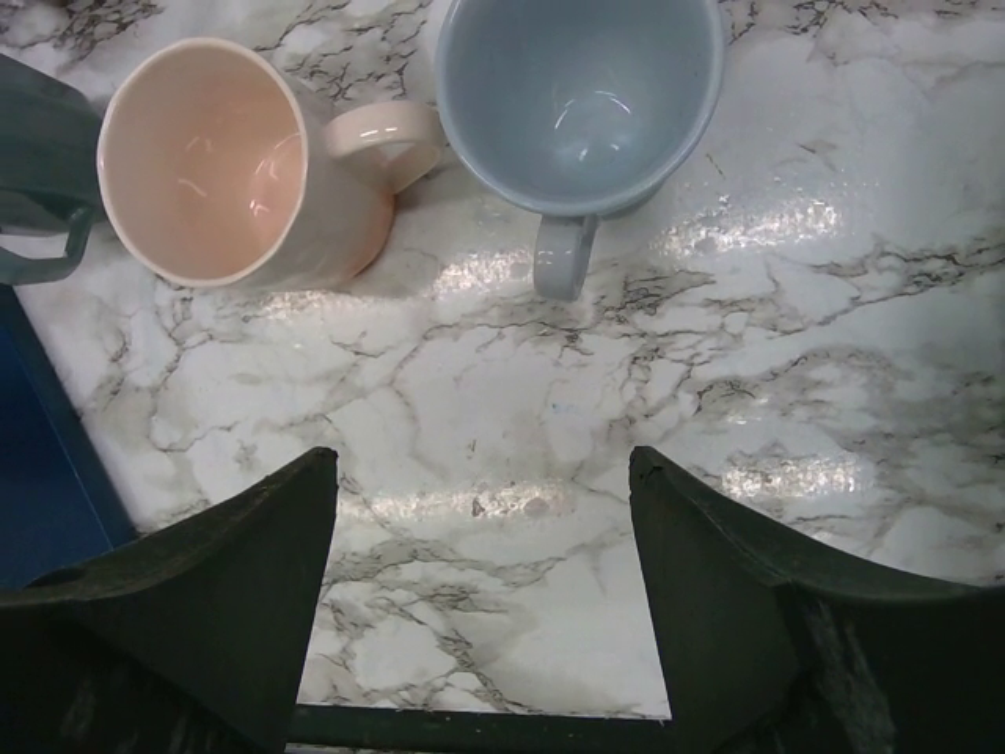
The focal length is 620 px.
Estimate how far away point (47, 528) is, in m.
0.362
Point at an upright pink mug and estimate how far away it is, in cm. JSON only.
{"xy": [204, 157], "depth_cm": 26.3}
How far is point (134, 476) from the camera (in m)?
0.348
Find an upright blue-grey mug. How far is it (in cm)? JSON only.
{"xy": [578, 95], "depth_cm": 25.9}
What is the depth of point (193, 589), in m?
0.081
